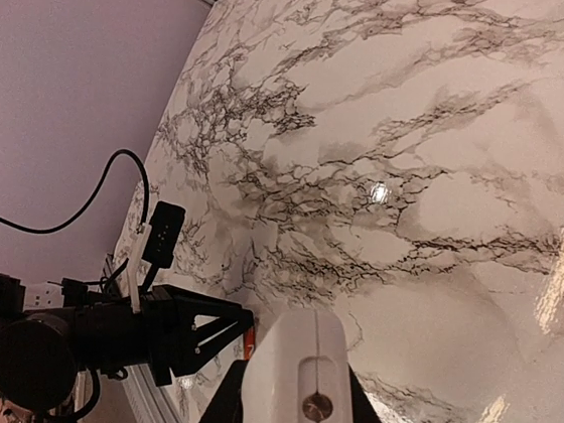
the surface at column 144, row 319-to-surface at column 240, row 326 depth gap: 5.7 cm
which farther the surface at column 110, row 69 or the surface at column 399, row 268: the surface at column 110, row 69
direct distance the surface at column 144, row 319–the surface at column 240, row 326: 9.1 cm
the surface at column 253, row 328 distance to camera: 31.9 cm
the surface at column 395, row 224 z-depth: 23.5 cm
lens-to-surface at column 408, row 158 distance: 23.9 cm
